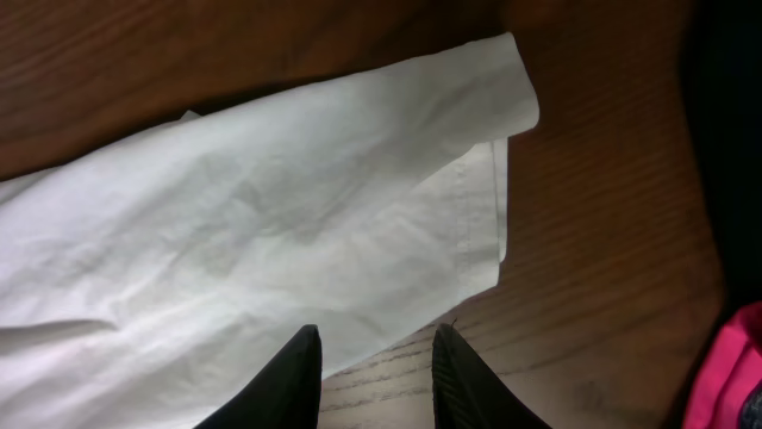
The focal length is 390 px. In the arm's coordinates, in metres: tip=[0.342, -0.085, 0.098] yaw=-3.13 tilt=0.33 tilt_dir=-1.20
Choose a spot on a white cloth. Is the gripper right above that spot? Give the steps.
White cloth: at (300, 209)
Going straight down, the gripper lands at: (403, 253)
Gap right in the picture ~ -0.055 m
Gap up in the picture ~ 0.022 m
Picture right, in the arm's axes = (cos(yaw), sin(yaw)) = (cos(-3.13), sin(-3.13)) = (-1.000, -0.012)
Picture up, in the arm's axes = (-sin(yaw), cos(yaw)) = (0.012, -1.000)
Move = gap right * picture right + gap up * picture up = -0.055 * (-1.000, -0.012) + 0.022 * (0.012, -1.000) = (0.055, -0.021) m
New position = tip + move = (0.342, -0.085) + (0.055, -0.021) = (0.397, -0.106) m
Length of the move = sqrt(0.055**2 + (-0.021)**2) = 0.059 m
Lined up (within 0.02 m)? 0.059 >= 0.02, so no
